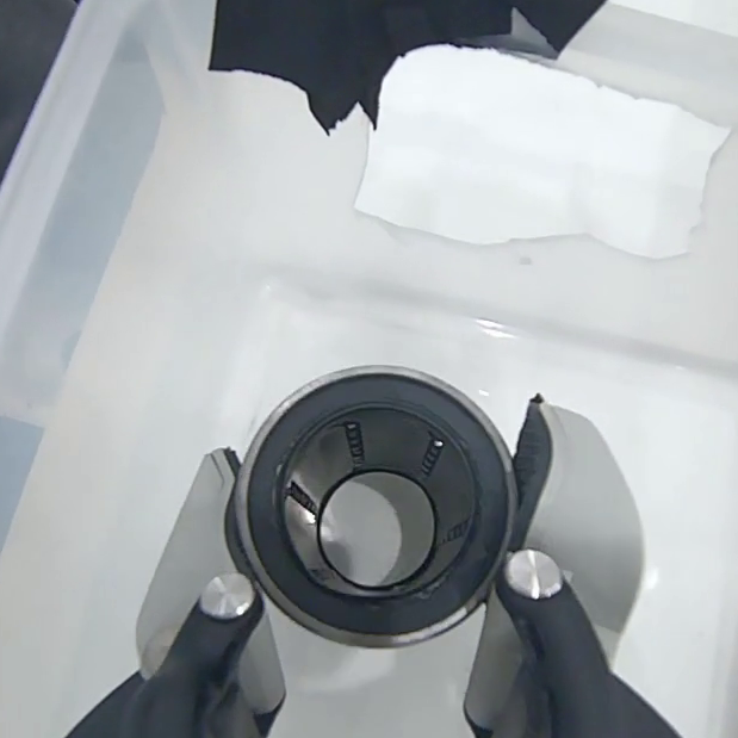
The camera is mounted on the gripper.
I want to know how far the white label is from the camera.
[a] 927mm
[b] 117mm
[c] 233mm
[d] 465mm
[b] 117mm
Along whichever side is longest, how long is the white label?
[a] 71mm
[b] 113mm
[a] 71mm
